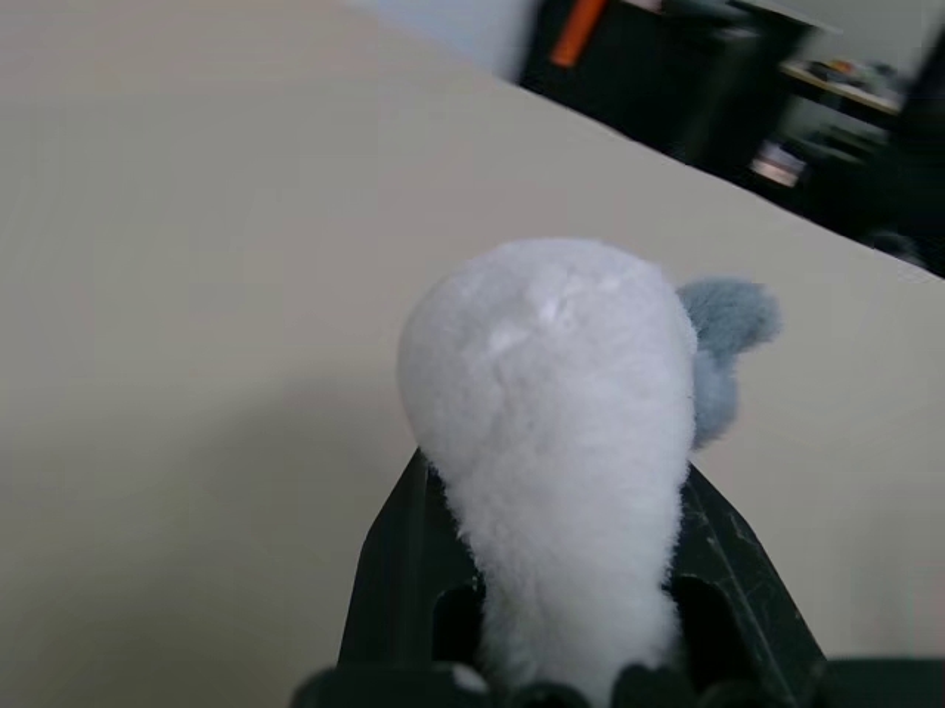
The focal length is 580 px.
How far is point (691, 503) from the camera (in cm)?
6.7
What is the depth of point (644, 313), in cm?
7.0
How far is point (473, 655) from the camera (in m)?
0.06
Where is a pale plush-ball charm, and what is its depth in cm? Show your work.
Position in the image: (555, 385)
Edges: (486, 664), (615, 249)
Span in the image = √((615 - 486)² + (664 - 249)²) = 435 px
Actual span ≈ 5.2 cm
Depth = focal length · actual span / span in the image = 580 · 5.2 / 435 = 6.9 cm
